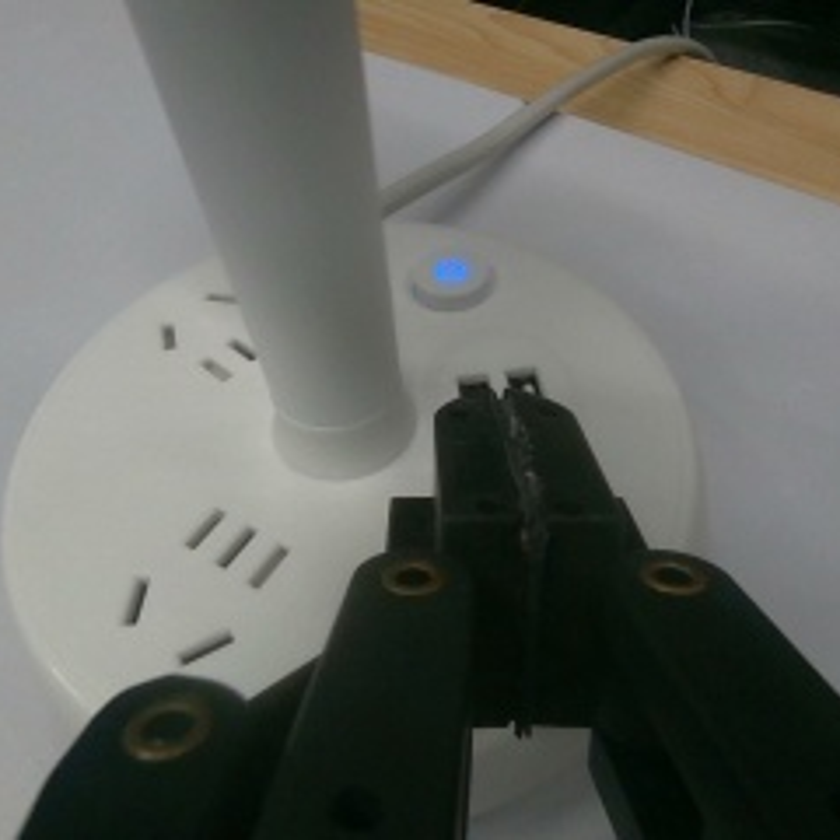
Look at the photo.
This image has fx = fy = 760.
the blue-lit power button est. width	16 mm.
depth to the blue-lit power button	147 mm.
